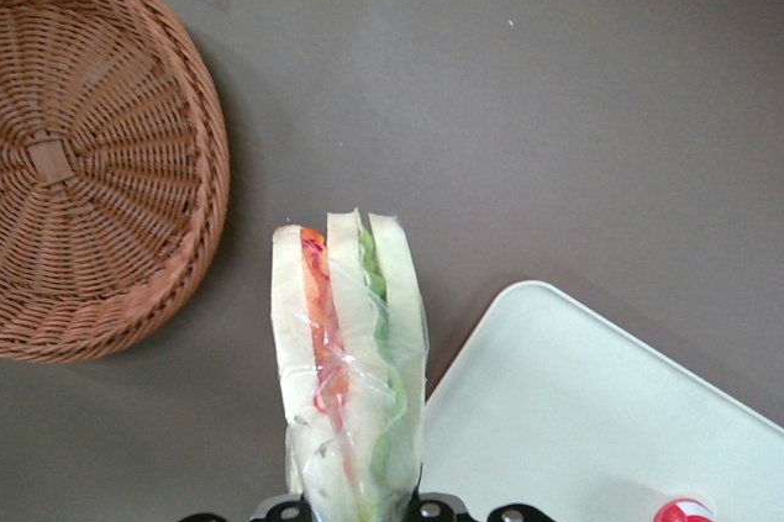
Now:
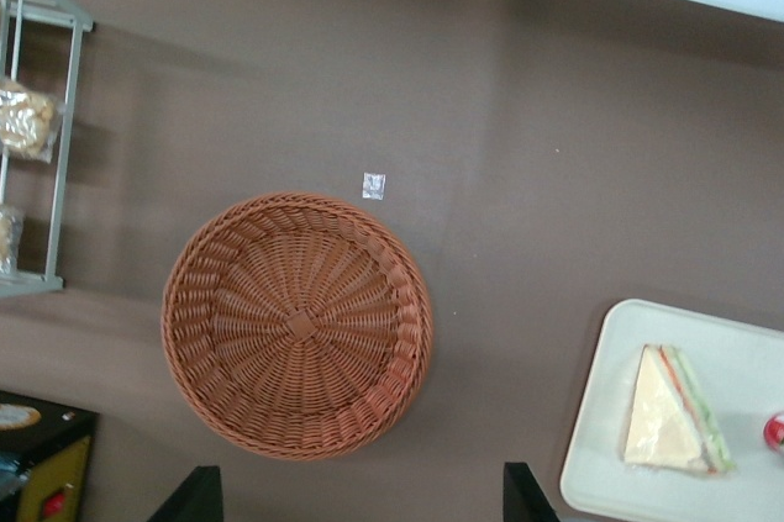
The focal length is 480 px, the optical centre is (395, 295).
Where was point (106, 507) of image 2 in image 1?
out of view
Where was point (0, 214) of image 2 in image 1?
out of view
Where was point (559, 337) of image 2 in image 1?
[426, 302]
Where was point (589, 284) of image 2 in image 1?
[492, 241]
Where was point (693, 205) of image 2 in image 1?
[681, 174]
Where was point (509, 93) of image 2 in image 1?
out of view
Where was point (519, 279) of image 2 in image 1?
[394, 200]
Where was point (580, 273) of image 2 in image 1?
[485, 220]
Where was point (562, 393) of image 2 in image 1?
hidden
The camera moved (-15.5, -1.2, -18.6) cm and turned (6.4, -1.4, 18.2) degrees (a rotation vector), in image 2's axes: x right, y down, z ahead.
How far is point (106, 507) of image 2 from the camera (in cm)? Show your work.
In image 1: out of view, so can't triangulate
Estimated depth ≈ 59.7 cm
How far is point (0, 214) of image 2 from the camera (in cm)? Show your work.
In image 1: out of view, so can't triangulate
Estimated depth ≈ 48.7 cm
